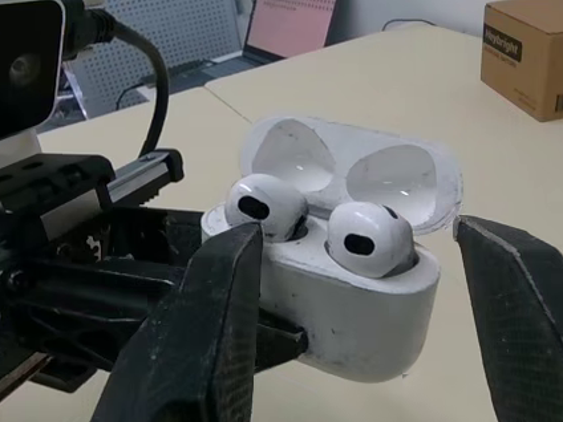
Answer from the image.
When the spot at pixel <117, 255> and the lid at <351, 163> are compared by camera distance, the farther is the spot at pixel <117, 255>.
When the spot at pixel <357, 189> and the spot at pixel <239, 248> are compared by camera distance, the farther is the spot at pixel <357, 189>.
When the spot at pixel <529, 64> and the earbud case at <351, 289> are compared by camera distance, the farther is the spot at pixel <529, 64>.
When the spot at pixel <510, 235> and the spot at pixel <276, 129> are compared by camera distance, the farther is the spot at pixel <276, 129>.
